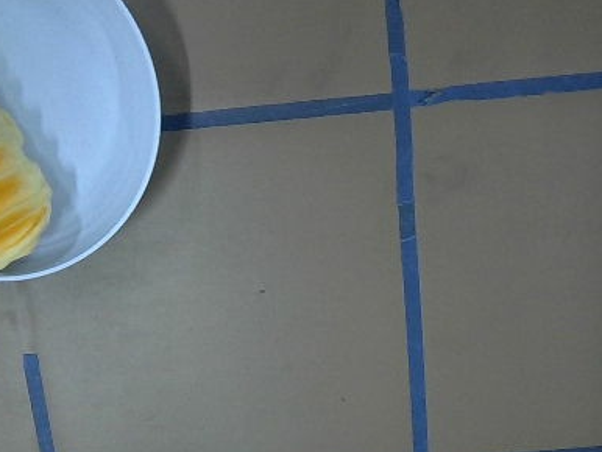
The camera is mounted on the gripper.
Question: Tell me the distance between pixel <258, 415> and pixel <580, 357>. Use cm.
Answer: around 21.1cm

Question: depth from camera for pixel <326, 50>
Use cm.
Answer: around 42.6cm

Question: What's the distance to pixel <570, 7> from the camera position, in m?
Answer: around 0.419m

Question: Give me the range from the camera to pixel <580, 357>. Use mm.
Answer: around 460mm

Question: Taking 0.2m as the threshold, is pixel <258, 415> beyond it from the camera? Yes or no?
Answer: yes

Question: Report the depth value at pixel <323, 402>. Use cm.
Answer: around 46.9cm

